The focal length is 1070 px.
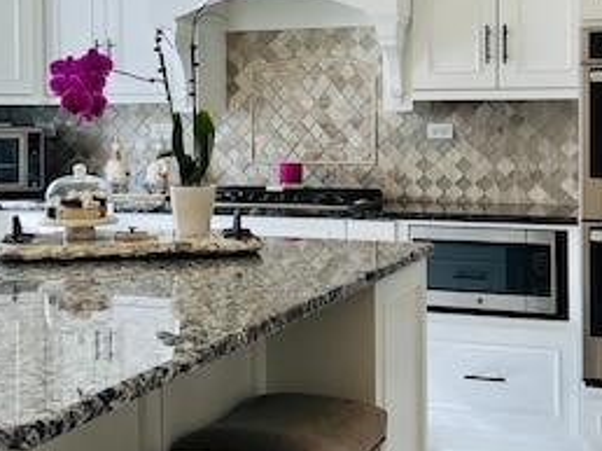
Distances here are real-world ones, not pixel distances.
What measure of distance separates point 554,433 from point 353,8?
182 cm

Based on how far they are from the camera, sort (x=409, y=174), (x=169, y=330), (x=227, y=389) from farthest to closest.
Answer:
(x=409, y=174) > (x=227, y=389) > (x=169, y=330)

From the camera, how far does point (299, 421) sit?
230 centimetres

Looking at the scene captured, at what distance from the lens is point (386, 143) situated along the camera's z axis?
184 inches

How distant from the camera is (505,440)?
13.3 feet

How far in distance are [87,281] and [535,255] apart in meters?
2.10

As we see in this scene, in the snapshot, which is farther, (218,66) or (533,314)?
(218,66)

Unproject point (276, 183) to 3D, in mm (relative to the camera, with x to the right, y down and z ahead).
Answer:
(-112, -195, 4871)

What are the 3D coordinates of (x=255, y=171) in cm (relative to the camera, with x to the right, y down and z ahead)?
(-21, -25, 493)

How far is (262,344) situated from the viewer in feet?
8.77

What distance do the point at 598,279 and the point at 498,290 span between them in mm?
380

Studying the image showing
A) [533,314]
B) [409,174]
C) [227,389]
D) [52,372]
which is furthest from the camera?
[409,174]

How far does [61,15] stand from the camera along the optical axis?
16.0 feet

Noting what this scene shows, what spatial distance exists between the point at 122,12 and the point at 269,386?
8.52 feet

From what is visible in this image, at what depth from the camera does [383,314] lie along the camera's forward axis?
2627 millimetres

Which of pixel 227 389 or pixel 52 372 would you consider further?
pixel 227 389

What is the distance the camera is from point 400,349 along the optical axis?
2.79 meters

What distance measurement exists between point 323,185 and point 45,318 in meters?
3.00

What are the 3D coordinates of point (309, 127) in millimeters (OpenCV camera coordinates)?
(37, -447, 4817)

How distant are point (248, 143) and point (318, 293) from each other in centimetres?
290

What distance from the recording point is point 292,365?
2.66 meters

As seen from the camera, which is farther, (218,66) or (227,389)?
(218,66)

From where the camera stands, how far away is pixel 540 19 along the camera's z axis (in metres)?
4.03
